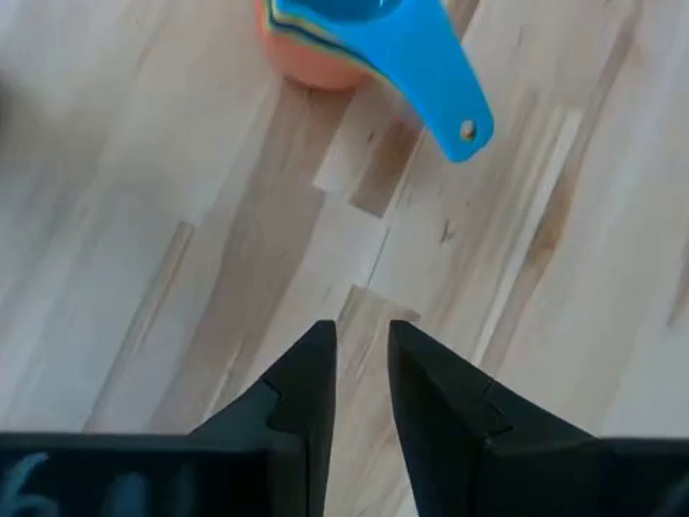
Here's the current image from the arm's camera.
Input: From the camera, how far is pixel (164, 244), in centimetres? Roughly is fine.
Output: 24cm
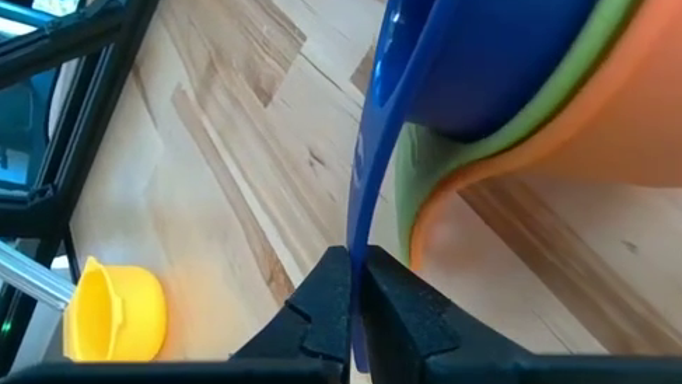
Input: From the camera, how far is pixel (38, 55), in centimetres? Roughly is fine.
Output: 32cm
